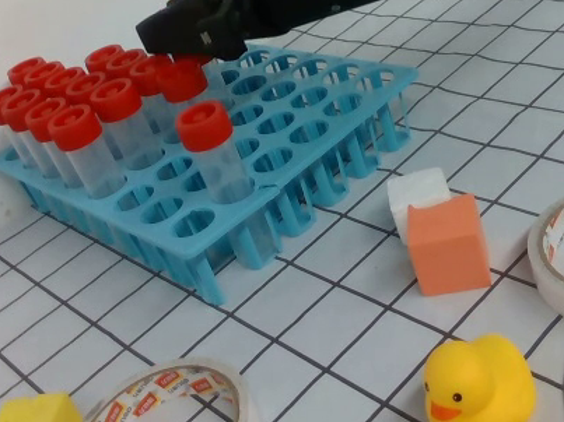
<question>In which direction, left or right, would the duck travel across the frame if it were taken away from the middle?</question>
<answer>right</answer>
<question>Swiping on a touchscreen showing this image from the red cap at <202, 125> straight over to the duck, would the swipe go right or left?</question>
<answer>right</answer>
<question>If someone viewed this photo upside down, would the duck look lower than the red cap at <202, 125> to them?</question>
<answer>no</answer>
